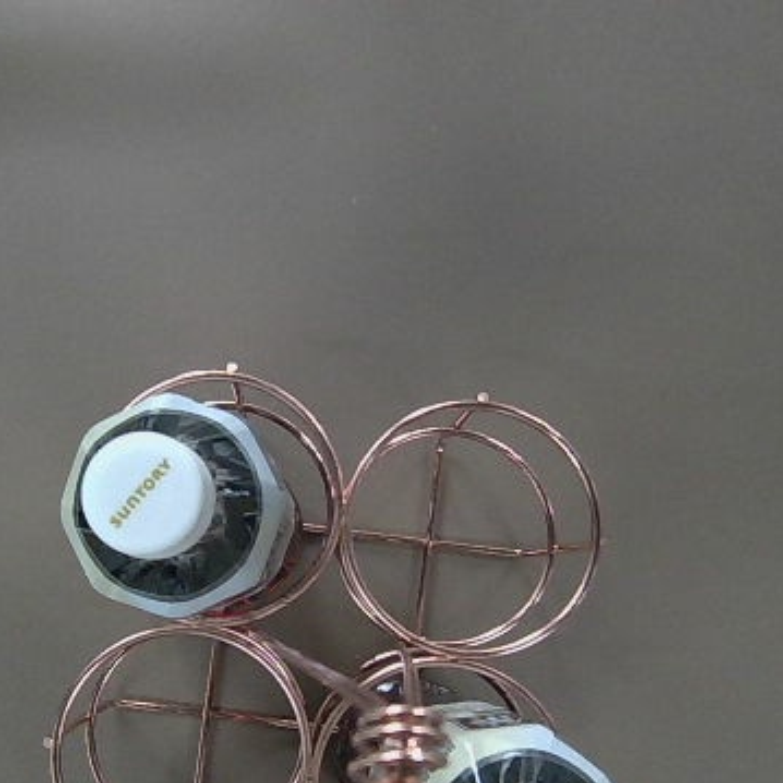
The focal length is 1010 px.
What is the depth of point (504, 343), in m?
0.457
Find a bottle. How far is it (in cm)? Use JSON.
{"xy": [177, 513], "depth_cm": 23.7}
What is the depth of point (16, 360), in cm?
46.1
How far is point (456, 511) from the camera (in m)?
0.453
